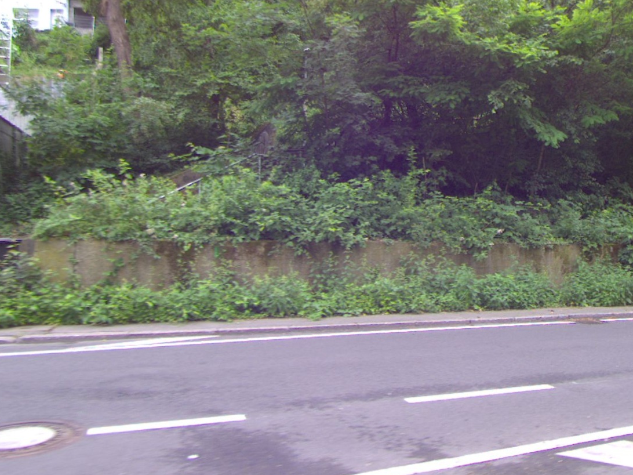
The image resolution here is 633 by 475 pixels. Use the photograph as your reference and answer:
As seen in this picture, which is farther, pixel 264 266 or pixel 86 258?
pixel 264 266

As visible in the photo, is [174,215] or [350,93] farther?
[350,93]

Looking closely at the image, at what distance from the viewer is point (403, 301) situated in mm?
10438

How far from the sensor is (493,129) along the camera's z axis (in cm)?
1483

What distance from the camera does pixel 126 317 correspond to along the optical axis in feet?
29.3

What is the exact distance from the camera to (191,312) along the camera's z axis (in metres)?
9.12

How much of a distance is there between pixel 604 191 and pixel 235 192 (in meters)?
10.9

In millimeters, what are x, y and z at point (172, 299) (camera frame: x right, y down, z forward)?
(-2274, 939, 9222)

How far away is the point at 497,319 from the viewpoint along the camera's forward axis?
9397 mm

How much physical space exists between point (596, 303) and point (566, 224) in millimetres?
2254

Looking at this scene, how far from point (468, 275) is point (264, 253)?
13.1 feet

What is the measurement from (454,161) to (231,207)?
7090mm

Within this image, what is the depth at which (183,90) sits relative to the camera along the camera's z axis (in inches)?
603

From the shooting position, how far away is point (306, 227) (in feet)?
35.3

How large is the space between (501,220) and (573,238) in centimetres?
172

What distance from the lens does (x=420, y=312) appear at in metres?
9.62

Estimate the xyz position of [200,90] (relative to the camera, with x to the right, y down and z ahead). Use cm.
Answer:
(-354, -434, 1770)

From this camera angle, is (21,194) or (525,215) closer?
(525,215)

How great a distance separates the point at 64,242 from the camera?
9299 millimetres

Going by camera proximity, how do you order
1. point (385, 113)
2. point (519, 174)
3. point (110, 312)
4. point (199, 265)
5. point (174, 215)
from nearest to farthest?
point (110, 312), point (199, 265), point (174, 215), point (385, 113), point (519, 174)

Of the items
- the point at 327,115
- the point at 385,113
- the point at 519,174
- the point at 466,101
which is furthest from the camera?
the point at 519,174

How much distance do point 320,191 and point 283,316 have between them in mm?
3858

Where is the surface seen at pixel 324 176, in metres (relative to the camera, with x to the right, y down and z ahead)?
(0.22, -1.43, 13.71)
